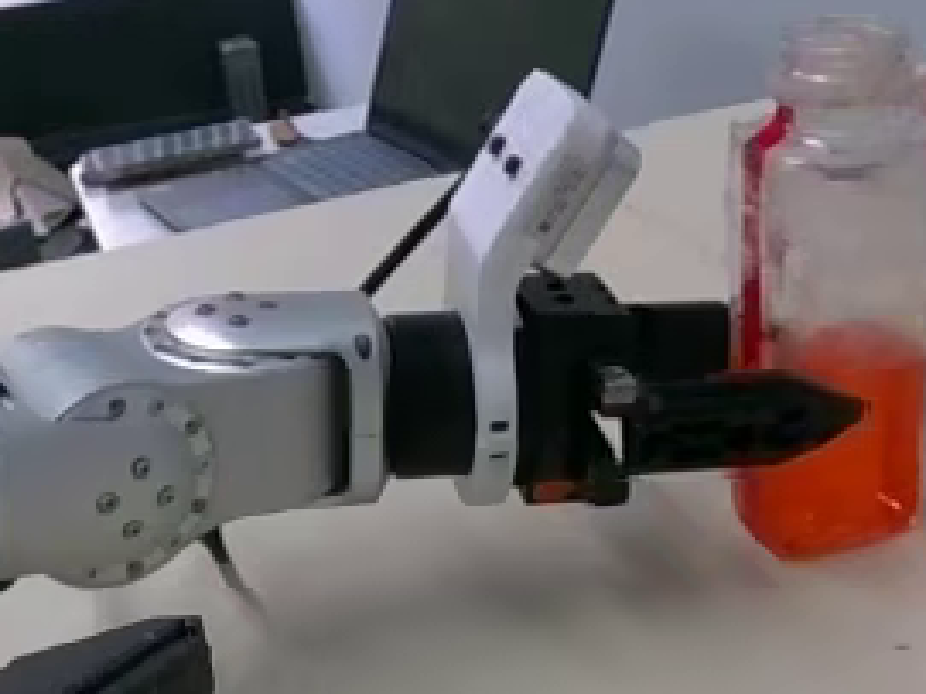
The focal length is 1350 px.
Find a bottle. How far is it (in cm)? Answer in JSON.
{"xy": [838, 182], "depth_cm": 36.0}
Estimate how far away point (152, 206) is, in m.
1.011
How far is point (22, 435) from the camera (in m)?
0.323
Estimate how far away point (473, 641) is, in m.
0.384
